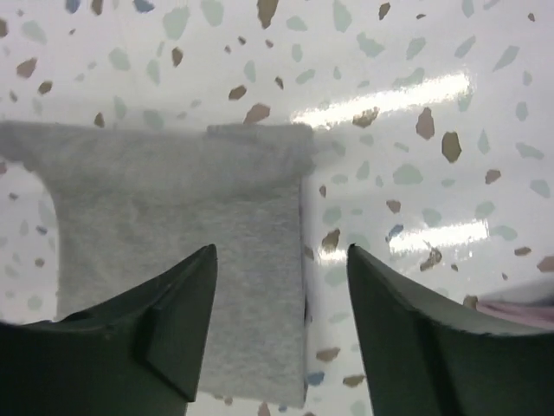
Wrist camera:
[request] Is the grey cloth near 141,198 to your left, gripper-wise? Answer yes or no.
[reply] yes
[request] What depth would a depth sensor at the camera report for the grey cloth near 141,198?
[reply] 27.4 cm
[request] Give the horizontal offset in the image from the fingertips to the pink cloth near 528,315.
[reply] 17.5 cm right
[request] how far ahead of the gripper tips is the pink cloth near 528,315 along its axis
[reply] 1.5 cm
